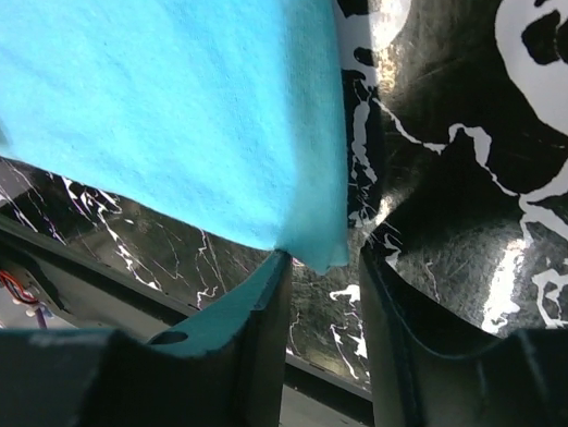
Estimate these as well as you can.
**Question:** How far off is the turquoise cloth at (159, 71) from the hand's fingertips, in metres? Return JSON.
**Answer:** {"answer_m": 0.080}

